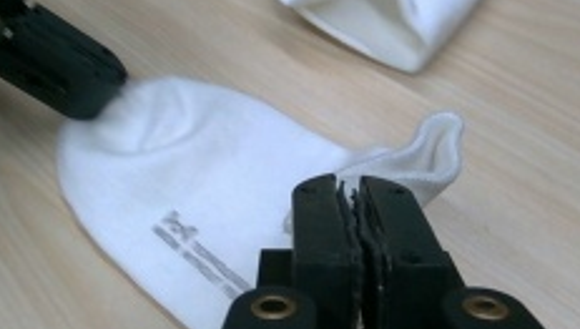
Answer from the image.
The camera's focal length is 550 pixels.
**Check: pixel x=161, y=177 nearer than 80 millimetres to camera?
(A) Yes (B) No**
B

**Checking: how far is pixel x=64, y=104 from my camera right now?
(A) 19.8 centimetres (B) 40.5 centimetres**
A

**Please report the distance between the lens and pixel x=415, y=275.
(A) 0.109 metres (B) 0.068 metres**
B

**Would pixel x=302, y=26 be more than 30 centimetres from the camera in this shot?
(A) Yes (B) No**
B

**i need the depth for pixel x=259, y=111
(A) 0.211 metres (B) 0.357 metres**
A

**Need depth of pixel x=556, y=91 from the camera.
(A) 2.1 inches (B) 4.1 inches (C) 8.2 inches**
C

